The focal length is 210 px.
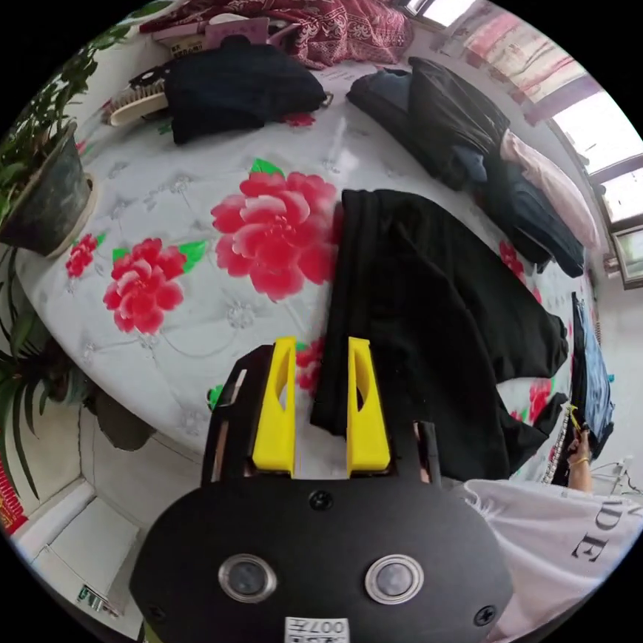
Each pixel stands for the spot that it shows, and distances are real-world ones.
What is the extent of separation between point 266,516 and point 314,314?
206mm

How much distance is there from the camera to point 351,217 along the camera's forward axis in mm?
238

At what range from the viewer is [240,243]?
0.746 ft

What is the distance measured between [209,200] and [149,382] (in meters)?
0.234

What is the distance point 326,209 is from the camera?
0.256m

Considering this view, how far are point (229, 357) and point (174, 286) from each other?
4.19 inches

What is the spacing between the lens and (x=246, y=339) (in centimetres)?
21.4

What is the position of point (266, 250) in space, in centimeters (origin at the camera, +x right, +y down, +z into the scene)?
(-6.4, -8.4, 23.3)

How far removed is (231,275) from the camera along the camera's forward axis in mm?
221

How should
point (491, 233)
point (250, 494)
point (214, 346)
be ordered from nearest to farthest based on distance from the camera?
point (250, 494), point (214, 346), point (491, 233)

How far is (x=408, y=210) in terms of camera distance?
25.6 centimetres

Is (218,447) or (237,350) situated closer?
(218,447)

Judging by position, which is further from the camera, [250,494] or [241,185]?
[241,185]

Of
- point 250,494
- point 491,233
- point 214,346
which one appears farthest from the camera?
point 491,233

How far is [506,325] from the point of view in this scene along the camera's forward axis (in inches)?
12.14

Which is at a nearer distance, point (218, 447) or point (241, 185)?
point (218, 447)

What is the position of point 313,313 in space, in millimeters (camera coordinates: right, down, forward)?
(-9, -9, 235)

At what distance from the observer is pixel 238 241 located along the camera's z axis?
22.7 cm

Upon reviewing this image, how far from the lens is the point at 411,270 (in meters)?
0.223

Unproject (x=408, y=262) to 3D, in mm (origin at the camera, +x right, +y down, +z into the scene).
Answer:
(99, -70, 224)

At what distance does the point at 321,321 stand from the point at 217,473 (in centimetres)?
19.4

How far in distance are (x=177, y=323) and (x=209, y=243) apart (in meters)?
0.099

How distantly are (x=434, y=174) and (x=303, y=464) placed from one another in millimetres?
527
